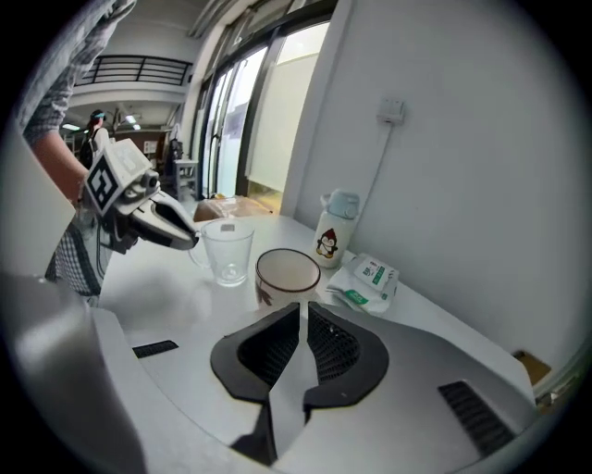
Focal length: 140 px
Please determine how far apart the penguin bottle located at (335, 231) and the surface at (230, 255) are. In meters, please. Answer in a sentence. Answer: It's about 0.205 meters.
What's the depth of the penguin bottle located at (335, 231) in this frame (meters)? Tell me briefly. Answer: Approximately 0.290 meters.
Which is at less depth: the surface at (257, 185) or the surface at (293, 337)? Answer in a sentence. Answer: The surface at (293, 337) is closest.
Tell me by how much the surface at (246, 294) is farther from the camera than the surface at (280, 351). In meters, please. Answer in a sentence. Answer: The gap is 0.143 meters.
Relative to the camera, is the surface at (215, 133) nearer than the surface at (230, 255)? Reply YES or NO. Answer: NO.
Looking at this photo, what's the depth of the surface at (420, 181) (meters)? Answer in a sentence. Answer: The depth is 0.337 meters.
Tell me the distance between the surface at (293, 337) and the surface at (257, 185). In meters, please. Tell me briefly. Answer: 1.534 meters
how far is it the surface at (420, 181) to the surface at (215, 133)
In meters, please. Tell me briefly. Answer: 2.346 meters
